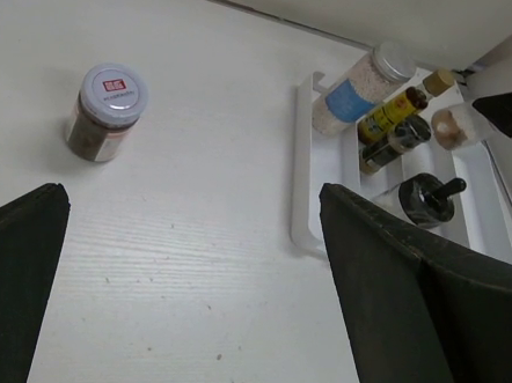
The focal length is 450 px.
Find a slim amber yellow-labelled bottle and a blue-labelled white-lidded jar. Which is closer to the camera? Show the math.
Slim amber yellow-labelled bottle: pixel (411, 101), depth ≈ 59.3 cm
Blue-labelled white-lidded jar: pixel (386, 67), depth ≈ 53.1 cm
Comparison: 53.1 < 59.3
Closer: blue-labelled white-lidded jar
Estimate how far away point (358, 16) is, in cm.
77.3
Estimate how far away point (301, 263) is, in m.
0.526
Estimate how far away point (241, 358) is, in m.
0.442
